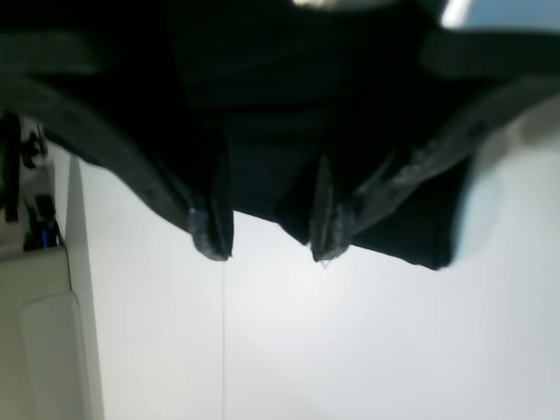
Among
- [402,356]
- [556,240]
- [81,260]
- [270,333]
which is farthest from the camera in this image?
[81,260]

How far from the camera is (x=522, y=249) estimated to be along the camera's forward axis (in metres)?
0.132

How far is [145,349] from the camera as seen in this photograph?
446 mm

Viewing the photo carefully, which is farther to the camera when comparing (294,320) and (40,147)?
(40,147)

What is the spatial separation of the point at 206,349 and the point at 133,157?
0.305 metres

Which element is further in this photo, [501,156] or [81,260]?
[81,260]

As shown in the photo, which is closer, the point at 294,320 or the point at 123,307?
the point at 294,320

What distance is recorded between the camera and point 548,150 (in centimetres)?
12.3

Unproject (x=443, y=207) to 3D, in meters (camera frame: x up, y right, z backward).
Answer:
(0.001, 0.077, -0.147)

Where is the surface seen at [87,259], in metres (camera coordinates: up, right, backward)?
(-0.101, -0.386, -0.614)

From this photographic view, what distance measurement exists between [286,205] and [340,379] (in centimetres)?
11.8

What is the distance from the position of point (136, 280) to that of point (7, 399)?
0.579m

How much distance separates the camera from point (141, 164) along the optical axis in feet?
0.214

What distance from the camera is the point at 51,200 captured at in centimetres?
78.8

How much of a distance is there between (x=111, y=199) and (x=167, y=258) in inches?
7.18

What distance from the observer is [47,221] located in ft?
2.697

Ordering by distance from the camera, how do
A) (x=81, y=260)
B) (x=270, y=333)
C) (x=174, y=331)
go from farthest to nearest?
(x=81, y=260), (x=174, y=331), (x=270, y=333)

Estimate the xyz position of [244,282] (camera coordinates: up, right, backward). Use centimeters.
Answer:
(-6.5, -3.1, -26.1)

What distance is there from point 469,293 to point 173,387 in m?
0.375

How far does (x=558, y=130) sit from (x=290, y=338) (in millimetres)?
193

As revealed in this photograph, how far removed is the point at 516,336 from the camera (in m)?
0.137

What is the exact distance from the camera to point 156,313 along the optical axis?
0.405 meters

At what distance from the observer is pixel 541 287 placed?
0.129m
